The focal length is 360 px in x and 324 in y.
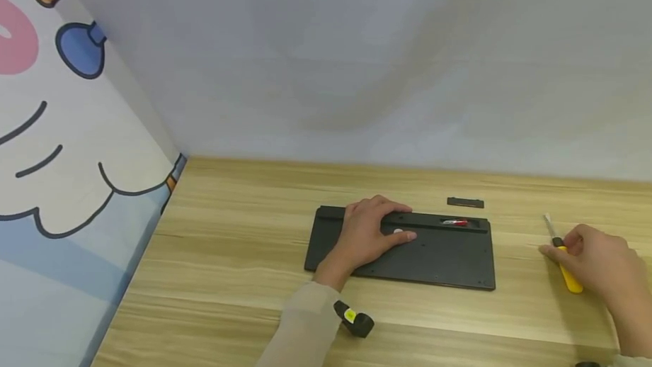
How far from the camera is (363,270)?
55.0 centimetres

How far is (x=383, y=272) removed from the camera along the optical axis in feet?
1.77

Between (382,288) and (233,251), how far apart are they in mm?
254

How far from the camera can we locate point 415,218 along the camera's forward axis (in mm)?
576

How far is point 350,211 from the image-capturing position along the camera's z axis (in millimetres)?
577

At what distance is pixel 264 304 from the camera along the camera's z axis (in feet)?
1.77

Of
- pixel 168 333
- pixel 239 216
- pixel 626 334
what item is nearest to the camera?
pixel 626 334

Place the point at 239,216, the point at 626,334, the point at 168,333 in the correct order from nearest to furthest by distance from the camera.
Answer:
1. the point at 626,334
2. the point at 168,333
3. the point at 239,216

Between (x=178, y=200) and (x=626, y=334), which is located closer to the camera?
(x=626, y=334)

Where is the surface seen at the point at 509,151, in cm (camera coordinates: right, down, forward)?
(30.7, -6.0, 59.1)

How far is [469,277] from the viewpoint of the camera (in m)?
0.52

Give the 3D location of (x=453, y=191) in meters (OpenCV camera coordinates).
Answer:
(0.221, 0.016, 0.618)

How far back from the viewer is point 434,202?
2.005 feet

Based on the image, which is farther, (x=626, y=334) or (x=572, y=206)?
(x=572, y=206)

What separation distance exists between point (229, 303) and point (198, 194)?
0.760ft

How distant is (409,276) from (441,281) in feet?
0.15

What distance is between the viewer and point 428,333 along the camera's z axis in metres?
0.49

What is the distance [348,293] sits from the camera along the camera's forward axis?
536mm

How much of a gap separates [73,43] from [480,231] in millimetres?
634

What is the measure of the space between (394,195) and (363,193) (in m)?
0.06

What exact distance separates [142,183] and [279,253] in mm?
269

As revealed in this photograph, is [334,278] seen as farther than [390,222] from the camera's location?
No

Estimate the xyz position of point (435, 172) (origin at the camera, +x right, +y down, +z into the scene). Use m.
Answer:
(0.195, -0.022, 0.637)
